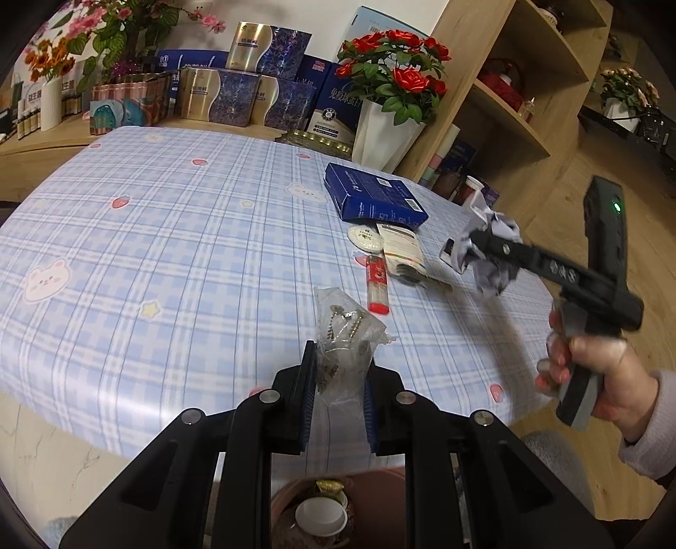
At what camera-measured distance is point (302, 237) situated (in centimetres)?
30.4

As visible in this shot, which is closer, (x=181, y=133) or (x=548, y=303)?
(x=181, y=133)

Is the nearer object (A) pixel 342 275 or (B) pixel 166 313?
(B) pixel 166 313

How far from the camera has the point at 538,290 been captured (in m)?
0.537

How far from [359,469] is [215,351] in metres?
0.144

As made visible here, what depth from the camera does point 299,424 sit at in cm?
6.7

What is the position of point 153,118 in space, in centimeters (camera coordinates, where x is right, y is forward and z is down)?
(-48.7, 46.1, -43.2)

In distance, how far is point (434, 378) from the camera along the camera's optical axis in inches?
8.97

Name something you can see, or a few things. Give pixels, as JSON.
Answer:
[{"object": "cup", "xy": [319, 516]}]

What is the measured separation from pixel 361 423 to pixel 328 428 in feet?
0.090

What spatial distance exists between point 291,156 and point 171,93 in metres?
0.501

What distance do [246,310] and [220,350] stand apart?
44 mm

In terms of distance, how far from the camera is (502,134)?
0.755 m

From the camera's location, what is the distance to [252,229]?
0.281 meters

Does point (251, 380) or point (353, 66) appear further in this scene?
point (353, 66)

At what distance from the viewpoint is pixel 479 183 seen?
0.710 metres

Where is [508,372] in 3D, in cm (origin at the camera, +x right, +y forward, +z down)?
(22.6, 27.2, 12.1)

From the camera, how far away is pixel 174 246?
0.724 feet
